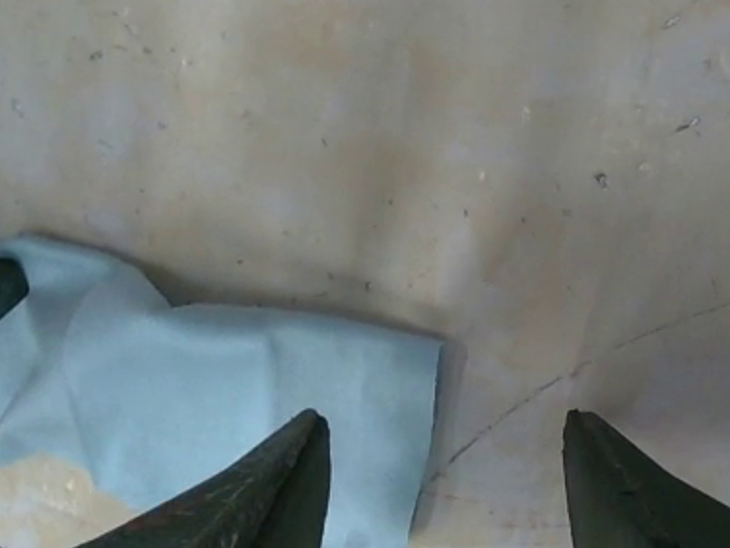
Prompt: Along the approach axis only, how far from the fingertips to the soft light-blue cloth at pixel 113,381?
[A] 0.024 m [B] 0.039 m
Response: [A]

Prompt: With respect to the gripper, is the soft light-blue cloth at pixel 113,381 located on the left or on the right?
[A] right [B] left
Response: [B]

